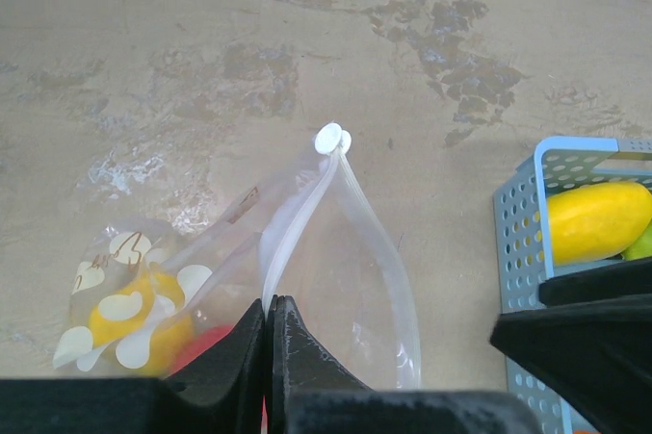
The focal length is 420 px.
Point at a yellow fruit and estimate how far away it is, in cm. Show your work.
Position in the image: (601, 214)
Opposite edges: (597, 184), (606, 257)
Apparent size = sqrt((606 - 597)**2 + (257 - 184)**2) = 74 px
Actual size ~ 5.9 cm
Depth = focal length * actual size / apparent size = 420 * 5.9 / 74 = 33.5 cm
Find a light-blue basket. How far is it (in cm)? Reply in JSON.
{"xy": [564, 167], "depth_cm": 32.6}
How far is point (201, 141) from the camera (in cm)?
38.3
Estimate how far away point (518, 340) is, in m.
0.14
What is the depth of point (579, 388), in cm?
13.1
